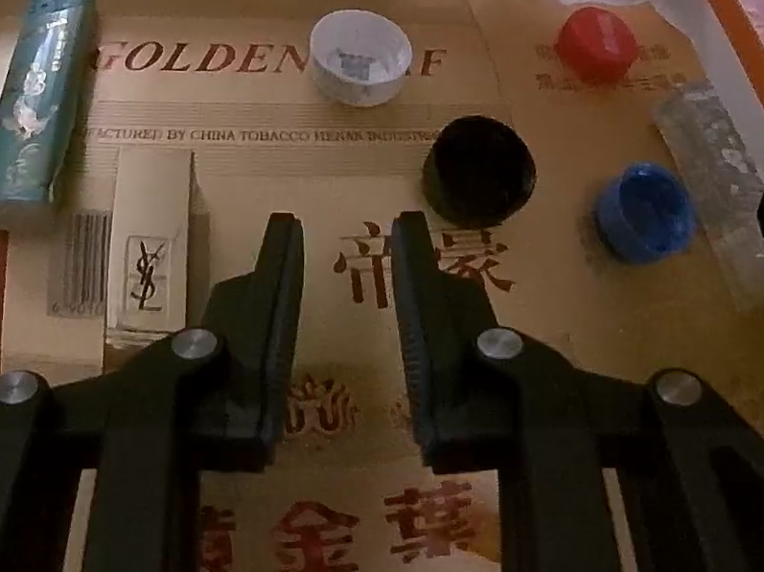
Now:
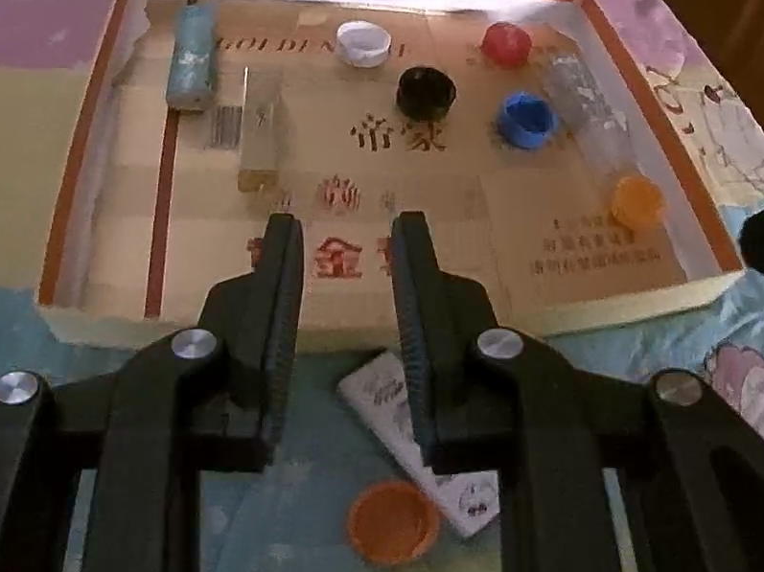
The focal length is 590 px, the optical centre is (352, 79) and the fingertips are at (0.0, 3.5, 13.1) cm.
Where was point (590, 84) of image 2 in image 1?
[736, 138]
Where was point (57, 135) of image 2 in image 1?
out of view
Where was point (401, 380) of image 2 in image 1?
out of view
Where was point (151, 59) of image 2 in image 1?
out of view
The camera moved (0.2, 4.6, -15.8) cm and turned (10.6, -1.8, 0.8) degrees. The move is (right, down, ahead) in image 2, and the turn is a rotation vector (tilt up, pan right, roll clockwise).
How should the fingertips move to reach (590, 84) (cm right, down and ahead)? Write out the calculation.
In image 1: (736, 138)
Lens distortion: too large to triangulate
Depth by eye: about 31.7 cm
Right of the camera: about 13.6 cm
Down from the camera: about 0.3 cm
Offset = (right, down, depth) - fingertips = (13.6, 0.3, 31.7) - (0.0, 3.5, 13.1) = (13.6, -3.2, 18.6) cm
If I closed now, would that point be between the fingertips? no
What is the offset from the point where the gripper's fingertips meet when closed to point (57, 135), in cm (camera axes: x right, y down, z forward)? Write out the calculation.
In image 1: out of view, so can't triangulate
Depth by eye: about 26.1 cm
Right of the camera: about -14.4 cm
Down from the camera: about 2.7 cm
Offset = (right, down, depth) - fingertips = (-14.4, 2.7, 26.1) - (0.0, 3.5, 13.1) = (-14.4, -0.8, 13.0) cm
If I closed now, would that point be between the fingertips? no
